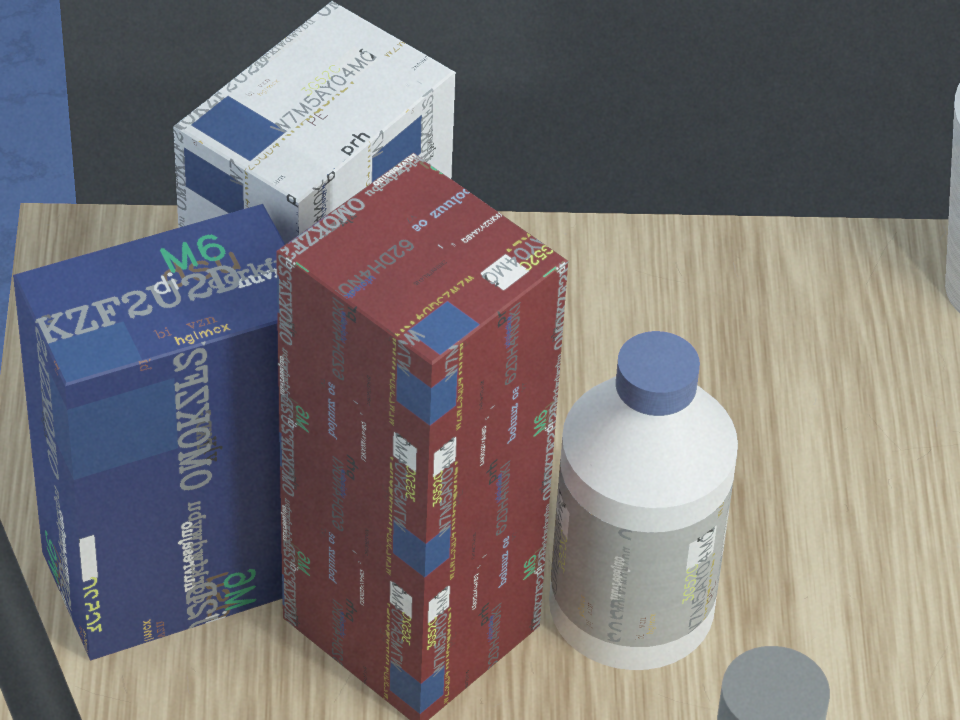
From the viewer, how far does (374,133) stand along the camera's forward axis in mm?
1238

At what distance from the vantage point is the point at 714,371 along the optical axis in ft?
4.58

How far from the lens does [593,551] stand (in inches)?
49.02

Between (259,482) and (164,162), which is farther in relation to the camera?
(164,162)

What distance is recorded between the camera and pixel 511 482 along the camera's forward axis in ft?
3.97

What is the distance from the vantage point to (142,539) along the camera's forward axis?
1242mm

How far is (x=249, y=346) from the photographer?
1.19 metres

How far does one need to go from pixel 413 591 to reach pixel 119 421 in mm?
124

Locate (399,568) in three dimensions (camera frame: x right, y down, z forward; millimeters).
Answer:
(-29, 76, 1207)

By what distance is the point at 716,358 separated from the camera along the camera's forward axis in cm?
140.0

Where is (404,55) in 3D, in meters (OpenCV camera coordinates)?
(-0.029, -0.117, 1.267)

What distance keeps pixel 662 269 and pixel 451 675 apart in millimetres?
250

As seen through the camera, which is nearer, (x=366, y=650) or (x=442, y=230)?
(x=442, y=230)

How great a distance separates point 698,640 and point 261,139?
0.26m

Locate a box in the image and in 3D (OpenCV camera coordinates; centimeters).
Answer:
(416, 433), at (-2.2, 2.5, 114.4)

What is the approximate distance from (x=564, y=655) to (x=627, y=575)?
0.206 ft

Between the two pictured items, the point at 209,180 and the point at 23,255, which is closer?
the point at 209,180

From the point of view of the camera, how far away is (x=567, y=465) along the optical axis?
1.23 meters
